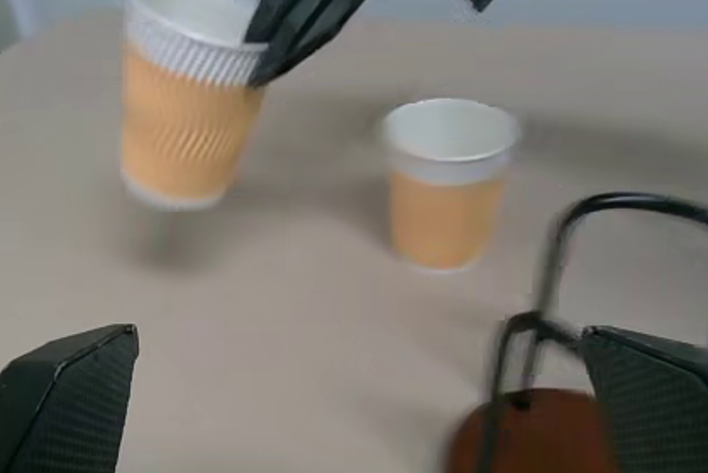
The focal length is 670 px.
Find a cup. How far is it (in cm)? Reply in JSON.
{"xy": [441, 165], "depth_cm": 33.8}
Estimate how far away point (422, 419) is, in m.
0.316
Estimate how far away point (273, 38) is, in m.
0.274
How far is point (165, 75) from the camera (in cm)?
28.6
